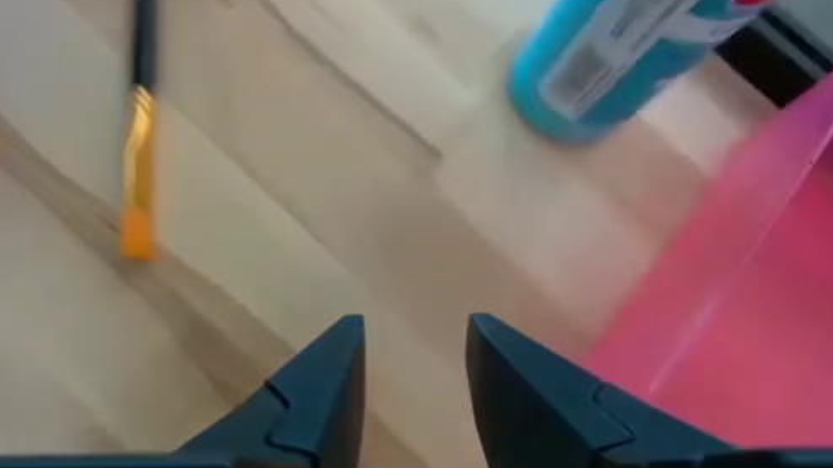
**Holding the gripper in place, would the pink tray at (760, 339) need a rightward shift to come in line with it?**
nope

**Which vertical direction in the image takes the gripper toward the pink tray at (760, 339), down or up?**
down

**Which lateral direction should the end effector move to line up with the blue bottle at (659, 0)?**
right

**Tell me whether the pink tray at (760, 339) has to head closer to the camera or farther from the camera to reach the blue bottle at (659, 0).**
closer

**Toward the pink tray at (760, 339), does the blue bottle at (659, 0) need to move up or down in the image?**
down

